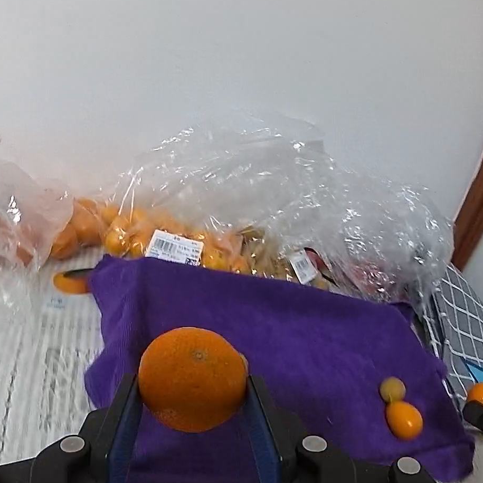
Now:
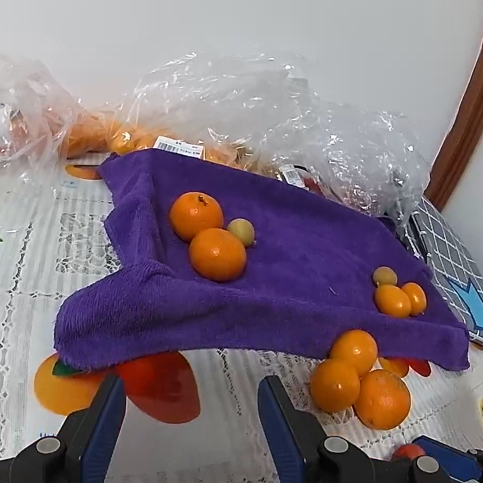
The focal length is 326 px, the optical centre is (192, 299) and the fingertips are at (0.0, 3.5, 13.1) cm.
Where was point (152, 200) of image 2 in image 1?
[138, 334]
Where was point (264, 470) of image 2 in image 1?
out of view
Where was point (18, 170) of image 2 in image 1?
[2, 291]
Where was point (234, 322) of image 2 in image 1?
out of view
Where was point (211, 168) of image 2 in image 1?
[208, 276]
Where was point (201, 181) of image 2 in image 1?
[198, 291]
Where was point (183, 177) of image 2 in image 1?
[177, 289]
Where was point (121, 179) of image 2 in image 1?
[110, 301]
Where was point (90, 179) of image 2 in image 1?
[79, 294]
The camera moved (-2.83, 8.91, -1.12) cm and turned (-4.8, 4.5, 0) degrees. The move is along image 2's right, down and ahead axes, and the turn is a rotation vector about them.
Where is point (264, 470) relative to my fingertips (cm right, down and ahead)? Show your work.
Same point in image 1: out of view, so can't triangulate
Depth by eye: about 14.1 cm
Right of the camera: about 3.6 cm
Down from the camera: about 8.4 cm
Offset = (right, down, depth) - fingertips = (3.6, 8.4, 14.1) - (0.0, 3.5, 13.1) = (3.6, 4.9, 1.0) cm
Between the fingers? no
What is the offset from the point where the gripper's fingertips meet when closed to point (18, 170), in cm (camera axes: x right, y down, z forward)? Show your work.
Same point in image 1: (2, 291)
Lens distortion: too large to triangulate
Depth by eye: about 25.1 cm
Right of the camera: about -15.9 cm
Down from the camera: about -11.8 cm
Offset = (right, down, depth) - fingertips = (-15.9, -11.8, 25.1) - (0.0, 3.5, 13.1) = (-15.9, -15.3, 12.0) cm
Between the fingers? no
